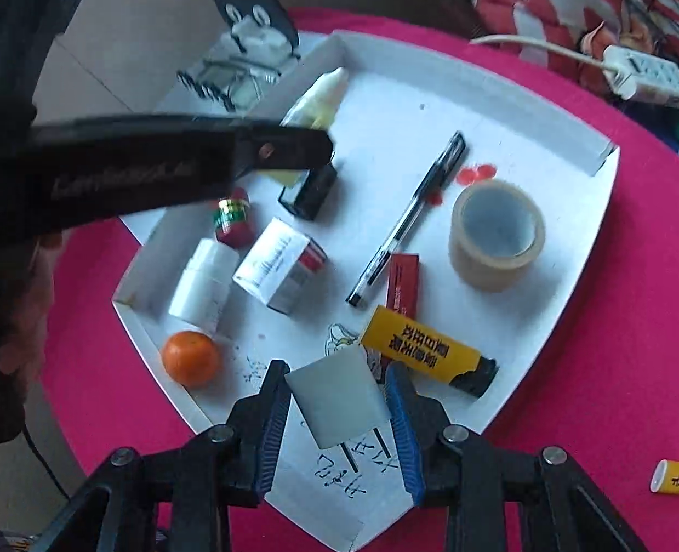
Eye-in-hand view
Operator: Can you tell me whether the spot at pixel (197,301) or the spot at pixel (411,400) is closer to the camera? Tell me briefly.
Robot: The spot at pixel (411,400).
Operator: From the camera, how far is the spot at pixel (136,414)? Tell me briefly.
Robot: Somewhere near 9.3 in.
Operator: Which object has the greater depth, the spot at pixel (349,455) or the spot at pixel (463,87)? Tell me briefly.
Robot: The spot at pixel (463,87), I'd say.
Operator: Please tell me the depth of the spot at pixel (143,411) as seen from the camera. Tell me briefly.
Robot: That's 9.2 in.
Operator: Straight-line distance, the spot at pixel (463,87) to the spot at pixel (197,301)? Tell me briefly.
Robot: That's roughly 9.8 in.
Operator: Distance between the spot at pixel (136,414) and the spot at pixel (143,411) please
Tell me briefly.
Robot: Approximately 0.4 in.
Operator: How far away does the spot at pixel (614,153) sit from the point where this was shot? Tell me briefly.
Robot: The spot at pixel (614,153) sits about 6.0 in away.
